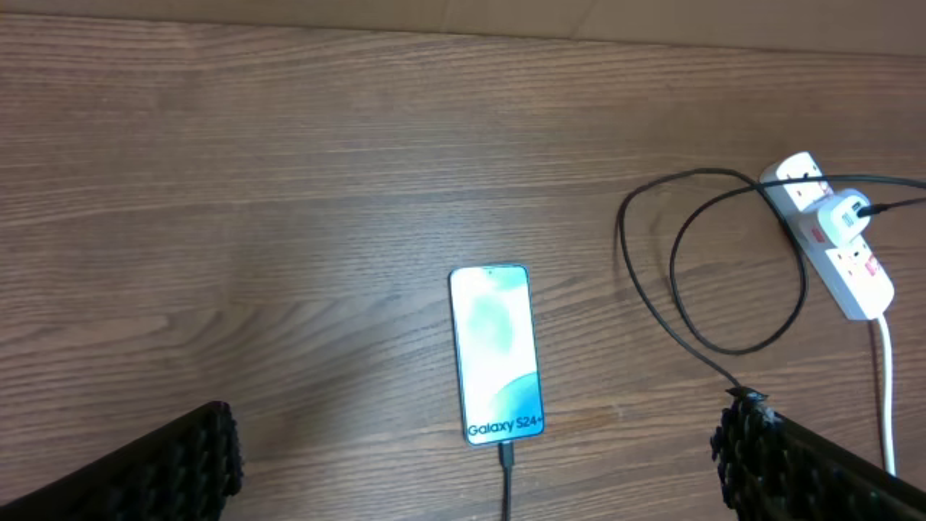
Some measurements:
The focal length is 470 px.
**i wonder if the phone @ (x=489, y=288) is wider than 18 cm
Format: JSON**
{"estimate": false}

